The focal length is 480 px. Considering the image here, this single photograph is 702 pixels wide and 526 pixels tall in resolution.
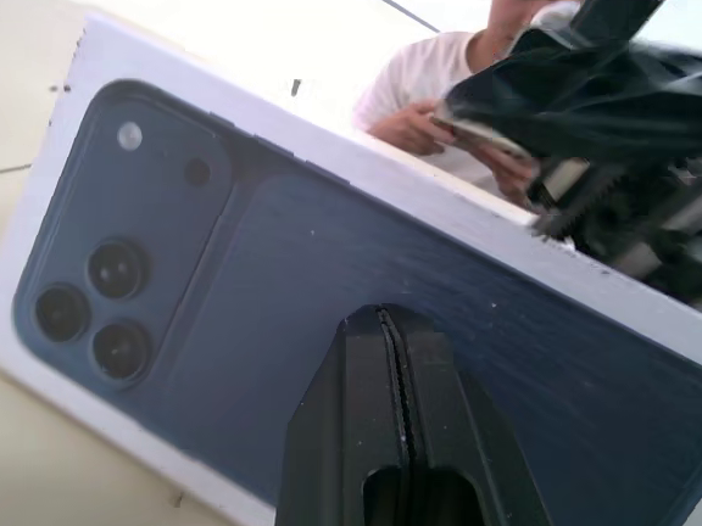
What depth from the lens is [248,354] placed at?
113 mm

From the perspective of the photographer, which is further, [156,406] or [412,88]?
[412,88]

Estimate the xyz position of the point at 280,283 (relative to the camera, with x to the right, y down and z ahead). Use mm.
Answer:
(-16, 5, 111)

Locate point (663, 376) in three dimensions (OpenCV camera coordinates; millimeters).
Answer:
(65, 24, 100)

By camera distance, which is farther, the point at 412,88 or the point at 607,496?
the point at 412,88

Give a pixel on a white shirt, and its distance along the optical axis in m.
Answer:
(433, 84), 0.884 m

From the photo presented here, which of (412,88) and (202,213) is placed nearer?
(202,213)

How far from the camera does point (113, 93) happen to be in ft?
0.376

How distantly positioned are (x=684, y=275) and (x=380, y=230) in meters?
0.080

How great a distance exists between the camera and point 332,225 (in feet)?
0.353

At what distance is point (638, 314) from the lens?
99 millimetres

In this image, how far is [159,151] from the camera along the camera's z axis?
0.115 m

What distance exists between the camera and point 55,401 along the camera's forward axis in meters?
0.130

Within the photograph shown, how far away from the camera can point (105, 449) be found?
0.129m

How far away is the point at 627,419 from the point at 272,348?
0.078m

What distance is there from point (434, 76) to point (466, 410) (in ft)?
2.963

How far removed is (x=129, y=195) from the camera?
117mm

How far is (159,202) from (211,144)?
0.065 ft
